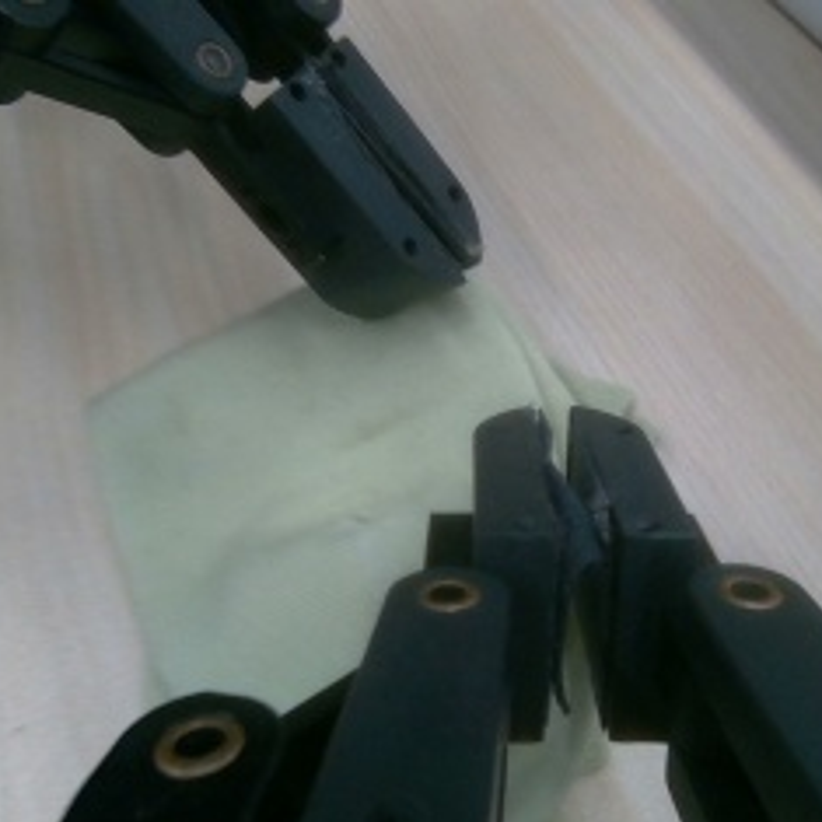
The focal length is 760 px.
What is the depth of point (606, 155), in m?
0.19
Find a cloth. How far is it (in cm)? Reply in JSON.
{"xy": [285, 445], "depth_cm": 15.5}
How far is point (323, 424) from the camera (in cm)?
15.6
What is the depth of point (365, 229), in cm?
12.1
